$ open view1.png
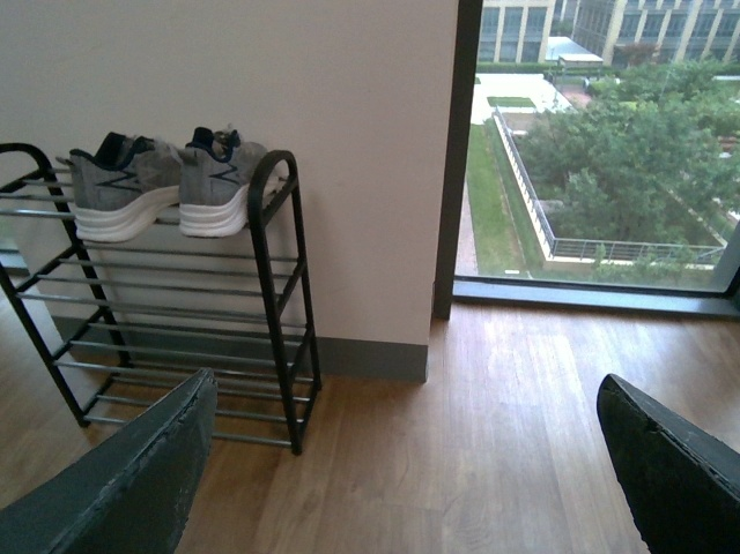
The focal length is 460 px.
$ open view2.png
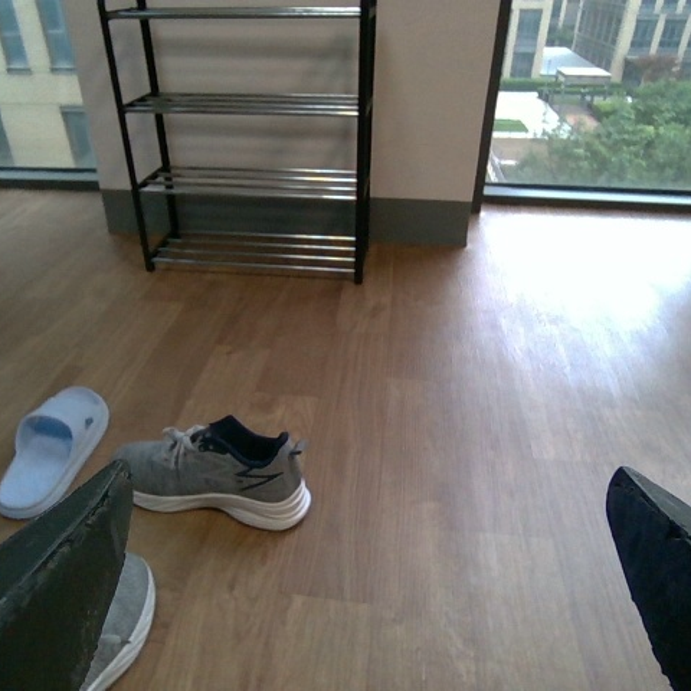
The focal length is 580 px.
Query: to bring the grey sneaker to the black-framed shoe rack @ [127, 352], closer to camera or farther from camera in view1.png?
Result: farther
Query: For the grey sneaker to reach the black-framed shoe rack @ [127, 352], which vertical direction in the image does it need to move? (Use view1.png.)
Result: down
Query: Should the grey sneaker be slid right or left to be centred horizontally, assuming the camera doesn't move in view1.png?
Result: right
